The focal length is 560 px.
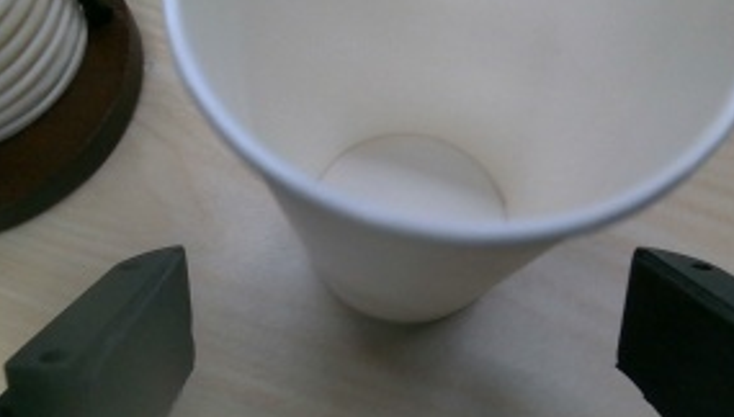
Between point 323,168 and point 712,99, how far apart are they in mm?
101

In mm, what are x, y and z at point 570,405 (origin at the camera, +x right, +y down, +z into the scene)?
(49, 47, 132)

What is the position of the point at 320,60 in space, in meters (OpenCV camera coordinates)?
(-0.010, -0.032, 0.125)

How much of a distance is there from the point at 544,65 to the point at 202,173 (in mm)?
95

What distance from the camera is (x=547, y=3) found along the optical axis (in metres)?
0.107

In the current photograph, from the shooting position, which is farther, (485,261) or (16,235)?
(16,235)

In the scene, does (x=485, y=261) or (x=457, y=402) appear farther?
(x=457, y=402)

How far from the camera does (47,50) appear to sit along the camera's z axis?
0.147 meters

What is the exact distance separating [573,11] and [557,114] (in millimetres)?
22

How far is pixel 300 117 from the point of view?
0.430ft

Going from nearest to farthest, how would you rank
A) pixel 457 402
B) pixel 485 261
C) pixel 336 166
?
pixel 485 261
pixel 457 402
pixel 336 166

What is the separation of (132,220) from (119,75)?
41 millimetres

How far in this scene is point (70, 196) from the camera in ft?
0.511

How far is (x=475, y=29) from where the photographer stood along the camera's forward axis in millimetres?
122

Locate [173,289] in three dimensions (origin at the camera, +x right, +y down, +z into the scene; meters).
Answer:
(-0.031, 0.013, 0.087)

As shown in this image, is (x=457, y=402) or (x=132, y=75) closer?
(x=457, y=402)

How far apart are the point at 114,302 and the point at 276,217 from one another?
0.261 ft

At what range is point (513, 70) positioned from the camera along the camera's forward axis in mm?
125

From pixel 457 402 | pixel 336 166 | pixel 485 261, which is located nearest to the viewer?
pixel 485 261

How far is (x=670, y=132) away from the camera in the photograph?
0.077 m

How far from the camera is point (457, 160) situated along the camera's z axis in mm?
159

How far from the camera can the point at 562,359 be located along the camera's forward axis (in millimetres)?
136
